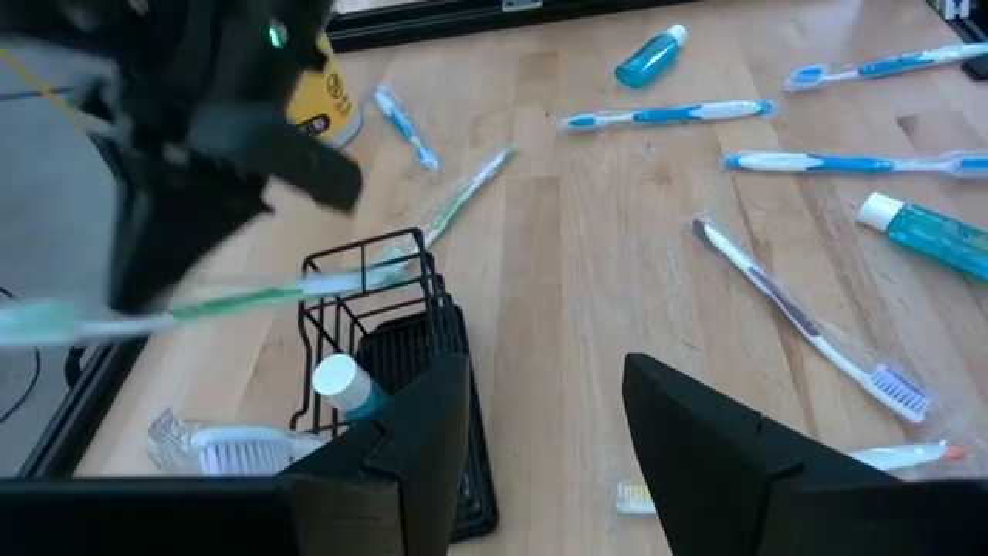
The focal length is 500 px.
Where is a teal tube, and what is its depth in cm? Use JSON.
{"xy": [923, 230], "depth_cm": 32.6}
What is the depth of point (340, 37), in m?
0.660
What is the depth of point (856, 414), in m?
0.283
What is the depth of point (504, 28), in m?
0.626
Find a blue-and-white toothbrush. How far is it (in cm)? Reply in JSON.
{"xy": [735, 108], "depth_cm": 44.8}
